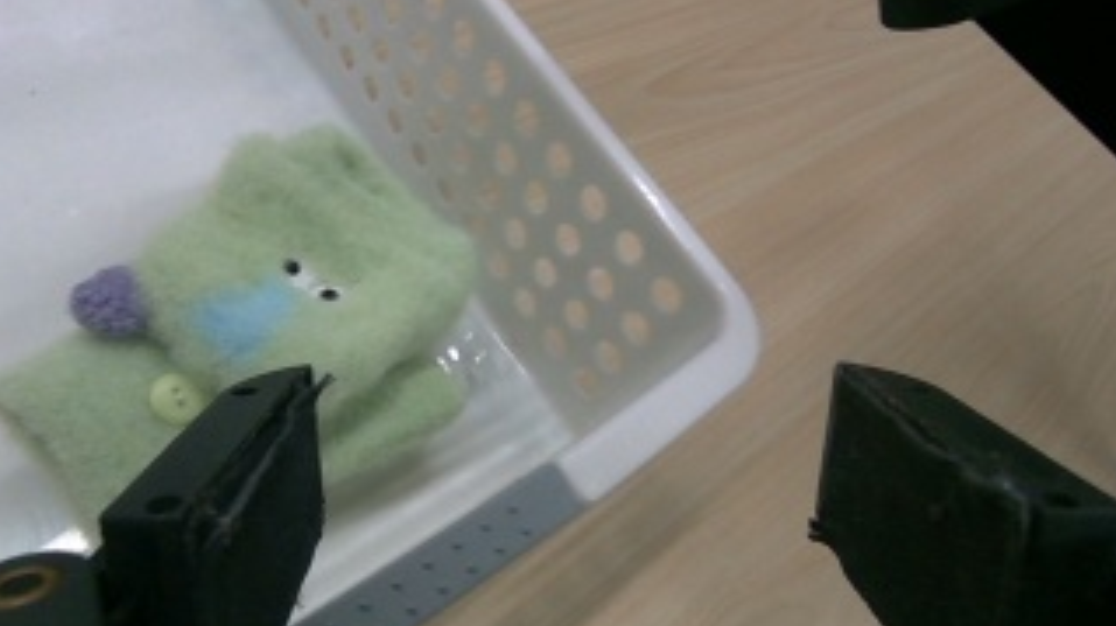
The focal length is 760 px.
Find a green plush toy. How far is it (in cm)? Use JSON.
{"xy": [309, 271], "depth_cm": 19.2}
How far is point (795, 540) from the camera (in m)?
0.248
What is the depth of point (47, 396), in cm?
15.5
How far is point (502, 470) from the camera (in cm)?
22.5
